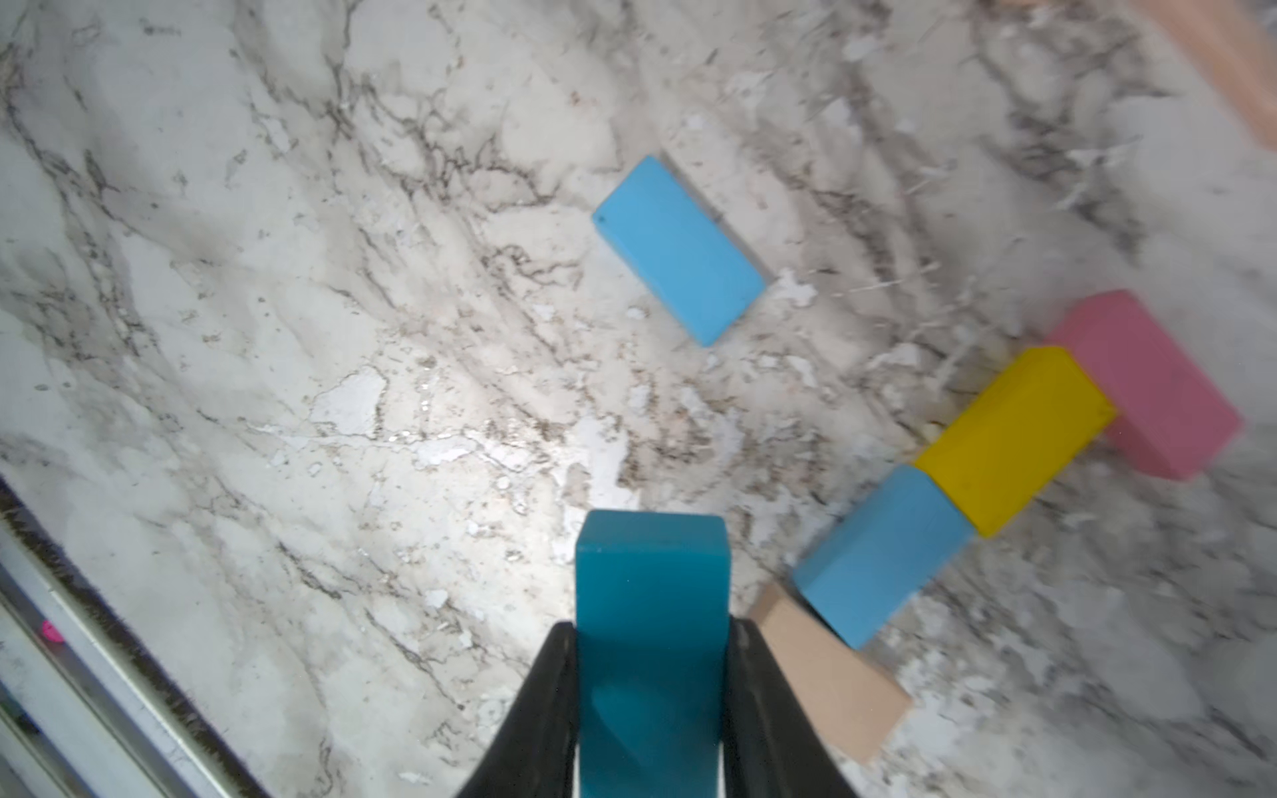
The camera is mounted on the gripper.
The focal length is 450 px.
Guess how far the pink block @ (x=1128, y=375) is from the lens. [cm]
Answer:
15.2 centimetres
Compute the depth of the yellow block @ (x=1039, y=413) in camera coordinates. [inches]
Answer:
6.0 inches
